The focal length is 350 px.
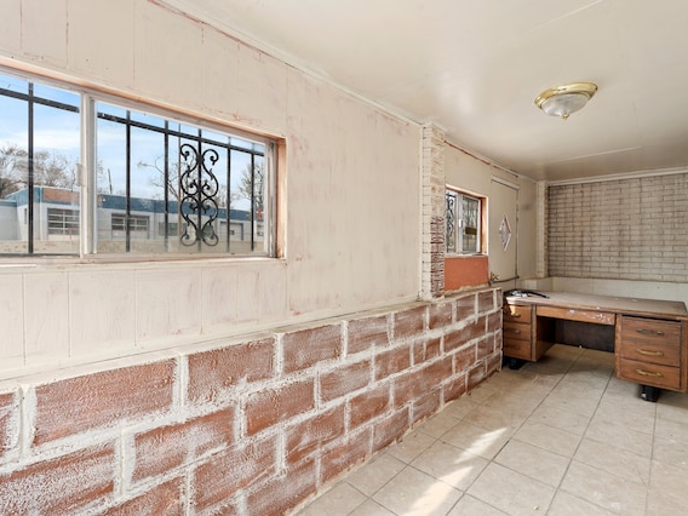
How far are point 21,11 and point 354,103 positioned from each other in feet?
5.99

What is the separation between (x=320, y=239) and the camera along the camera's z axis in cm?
241

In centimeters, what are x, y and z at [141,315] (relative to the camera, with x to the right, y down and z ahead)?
(-92, 26, 165)

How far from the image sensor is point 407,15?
177 cm

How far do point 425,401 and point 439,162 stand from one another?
2205 mm

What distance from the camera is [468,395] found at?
144 inches

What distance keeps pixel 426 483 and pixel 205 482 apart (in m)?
1.41

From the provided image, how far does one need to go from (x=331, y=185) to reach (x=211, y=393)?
4.84ft

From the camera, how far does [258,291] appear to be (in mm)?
2075

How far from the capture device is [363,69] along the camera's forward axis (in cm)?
233

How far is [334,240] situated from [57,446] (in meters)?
1.74

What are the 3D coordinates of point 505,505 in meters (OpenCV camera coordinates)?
(0.98, 1.49, 2.11)

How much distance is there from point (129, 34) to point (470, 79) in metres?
2.03

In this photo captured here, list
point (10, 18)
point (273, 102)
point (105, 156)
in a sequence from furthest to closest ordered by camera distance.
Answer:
1. point (273, 102)
2. point (105, 156)
3. point (10, 18)

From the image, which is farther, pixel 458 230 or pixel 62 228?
pixel 458 230

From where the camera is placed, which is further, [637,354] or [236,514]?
[637,354]

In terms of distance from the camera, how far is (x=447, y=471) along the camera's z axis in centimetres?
244

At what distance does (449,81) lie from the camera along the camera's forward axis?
2.48 metres

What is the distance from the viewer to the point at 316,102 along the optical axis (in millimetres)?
2375

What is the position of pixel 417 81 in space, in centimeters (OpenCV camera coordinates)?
(52, -125, 250)

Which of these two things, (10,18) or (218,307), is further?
(218,307)

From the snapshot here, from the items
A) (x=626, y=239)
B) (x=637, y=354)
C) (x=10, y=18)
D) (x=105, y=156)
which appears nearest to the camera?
(x=10, y=18)

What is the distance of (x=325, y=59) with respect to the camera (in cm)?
222
